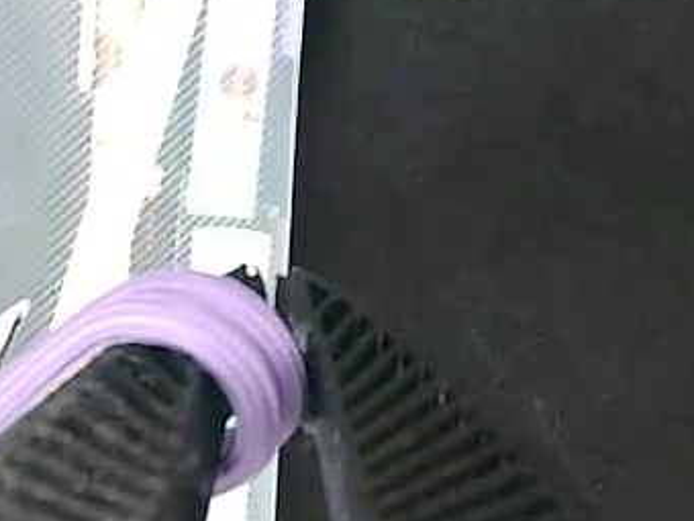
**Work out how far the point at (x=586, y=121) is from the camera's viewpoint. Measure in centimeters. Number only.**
23.9

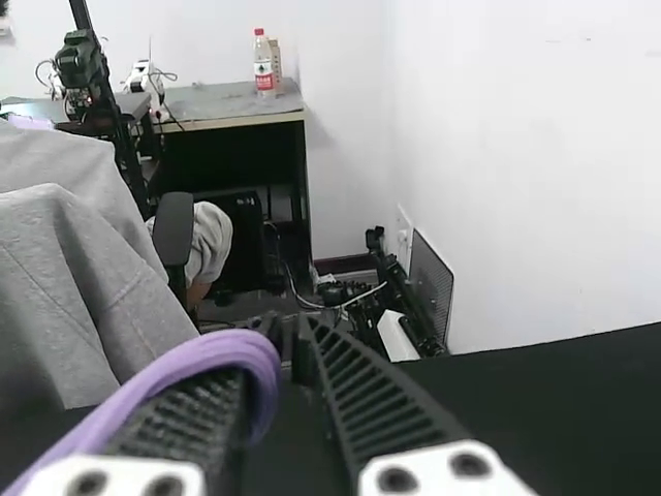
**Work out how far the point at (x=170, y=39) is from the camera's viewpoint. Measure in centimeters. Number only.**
173.9

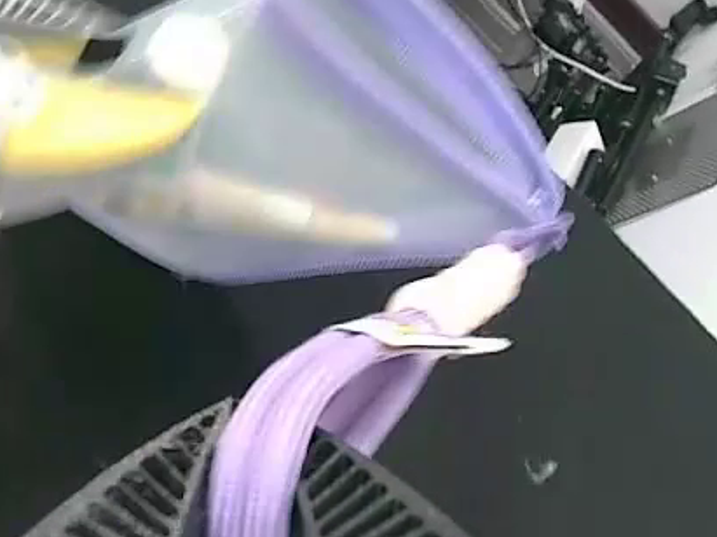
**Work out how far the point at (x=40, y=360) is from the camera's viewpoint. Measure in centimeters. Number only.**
32.9

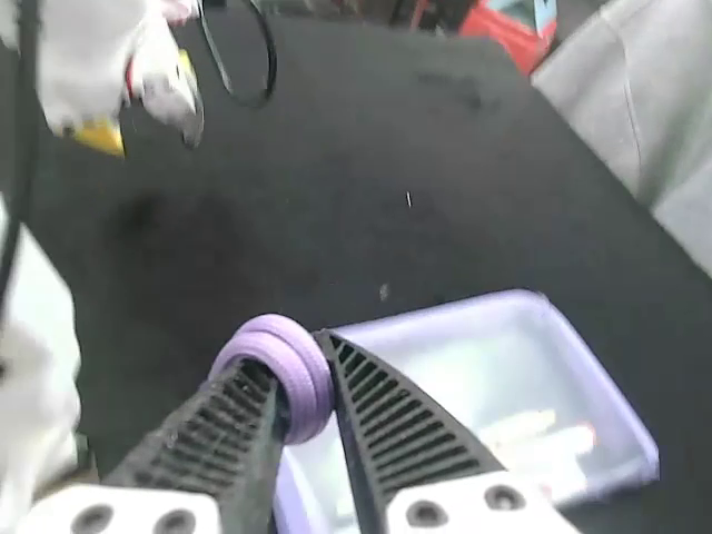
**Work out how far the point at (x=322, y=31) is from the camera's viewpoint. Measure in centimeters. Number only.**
53.0

